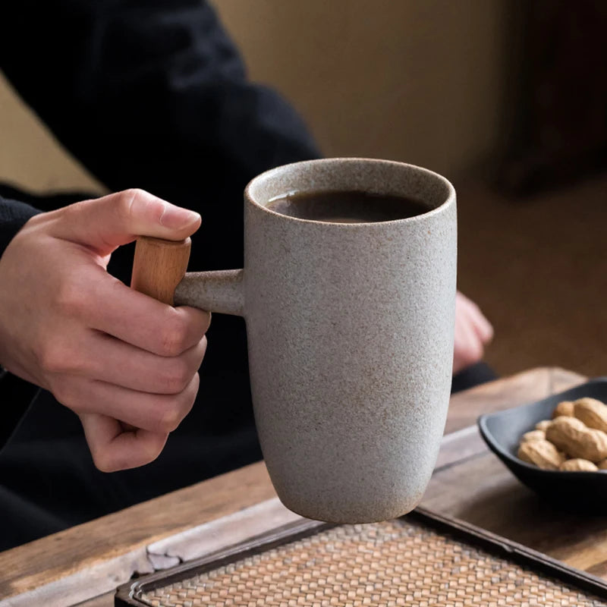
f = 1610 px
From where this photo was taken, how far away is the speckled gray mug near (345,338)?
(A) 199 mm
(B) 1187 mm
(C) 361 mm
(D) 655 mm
D
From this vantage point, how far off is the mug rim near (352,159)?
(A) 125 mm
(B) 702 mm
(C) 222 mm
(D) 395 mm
B
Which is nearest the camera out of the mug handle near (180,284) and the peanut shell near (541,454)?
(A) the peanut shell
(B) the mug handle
B
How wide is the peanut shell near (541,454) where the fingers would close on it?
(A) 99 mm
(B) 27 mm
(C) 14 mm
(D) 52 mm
C
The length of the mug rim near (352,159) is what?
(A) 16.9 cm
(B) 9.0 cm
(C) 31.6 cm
B
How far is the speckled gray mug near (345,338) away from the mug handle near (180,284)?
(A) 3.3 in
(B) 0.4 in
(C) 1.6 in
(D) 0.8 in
A
